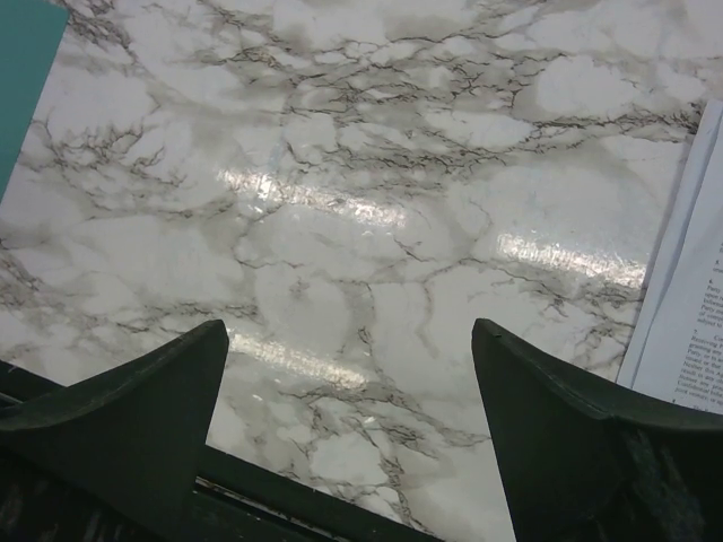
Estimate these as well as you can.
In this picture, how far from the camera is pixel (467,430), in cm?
Around 31.4 cm.
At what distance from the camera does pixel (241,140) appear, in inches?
13.8 in.
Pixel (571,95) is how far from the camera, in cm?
Its depth is about 30.5 cm.
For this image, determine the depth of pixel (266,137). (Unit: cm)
I'd estimate 34.6 cm.
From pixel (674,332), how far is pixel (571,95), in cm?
I'd say 17.5 cm.
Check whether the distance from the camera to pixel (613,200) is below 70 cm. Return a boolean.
true
